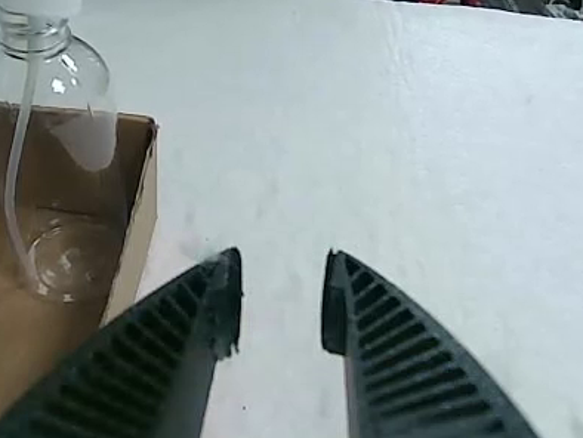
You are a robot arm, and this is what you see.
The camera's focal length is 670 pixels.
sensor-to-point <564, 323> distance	32.8 centimeters
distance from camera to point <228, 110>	42.2 centimeters
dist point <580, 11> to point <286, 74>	174.4 centimeters
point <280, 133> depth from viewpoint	41.0 centimeters
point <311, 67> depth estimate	47.2 centimeters
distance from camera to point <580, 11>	191.0 centimeters
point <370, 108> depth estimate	44.2 centimeters
